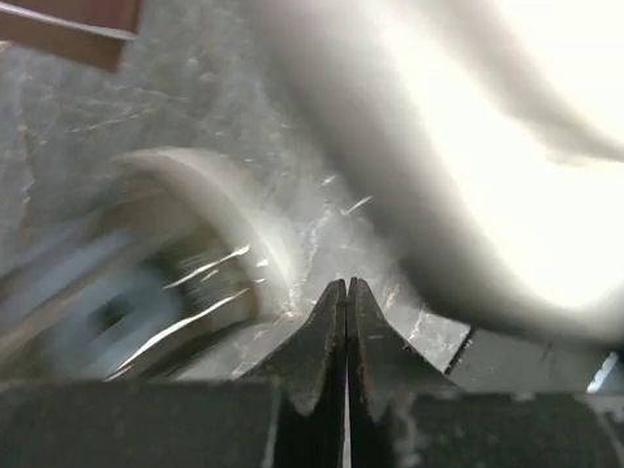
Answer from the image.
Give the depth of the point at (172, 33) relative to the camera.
Looks like 24.8 centimetres.

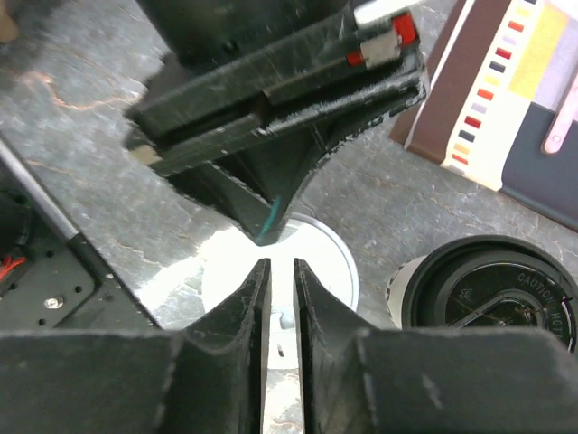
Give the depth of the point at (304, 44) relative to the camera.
Looks like 9.1 centimetres.

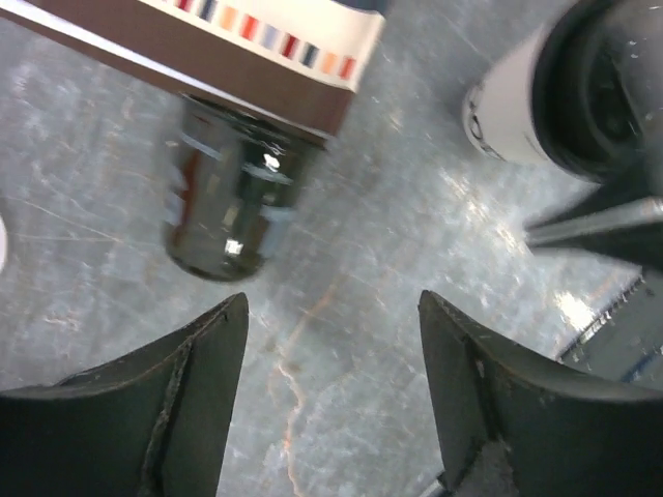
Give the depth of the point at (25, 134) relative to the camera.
Looks like 26.0 centimetres.

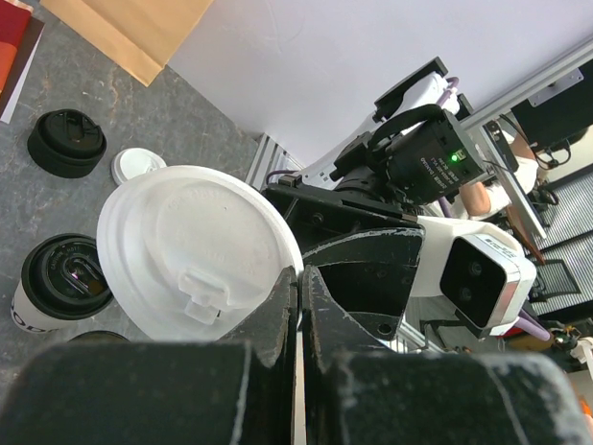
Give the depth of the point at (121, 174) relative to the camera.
Looks like 59.3 centimetres.

